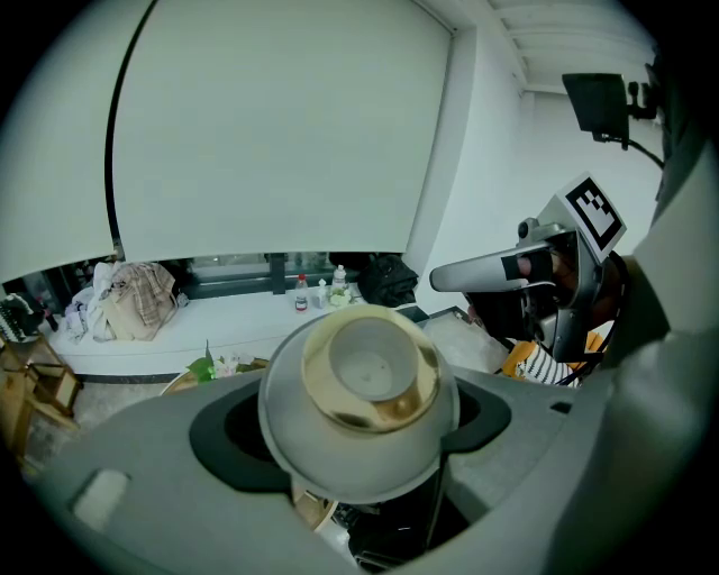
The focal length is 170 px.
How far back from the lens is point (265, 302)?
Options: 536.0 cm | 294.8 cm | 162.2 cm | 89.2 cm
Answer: 89.2 cm
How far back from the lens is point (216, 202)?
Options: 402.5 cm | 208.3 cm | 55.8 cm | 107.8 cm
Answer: 55.8 cm
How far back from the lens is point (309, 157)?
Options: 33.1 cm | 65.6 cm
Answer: 65.6 cm
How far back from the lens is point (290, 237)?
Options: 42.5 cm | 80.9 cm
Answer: 80.9 cm
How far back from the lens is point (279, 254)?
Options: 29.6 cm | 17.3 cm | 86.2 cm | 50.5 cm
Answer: 86.2 cm
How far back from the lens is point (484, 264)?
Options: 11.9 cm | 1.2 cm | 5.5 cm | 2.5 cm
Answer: 11.9 cm
